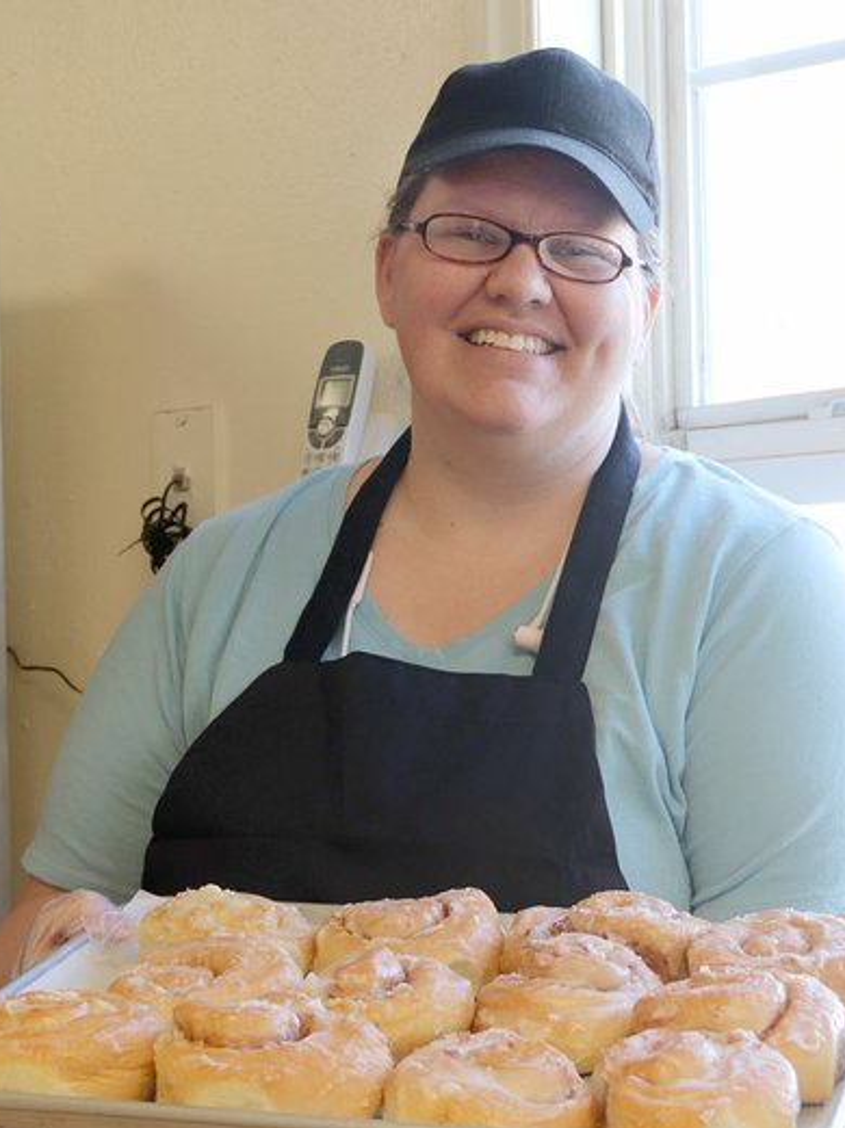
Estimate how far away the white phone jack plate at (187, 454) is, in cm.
226.4
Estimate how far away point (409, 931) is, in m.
1.197
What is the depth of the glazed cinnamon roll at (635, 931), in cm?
116.3
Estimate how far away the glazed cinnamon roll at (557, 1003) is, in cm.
109.1
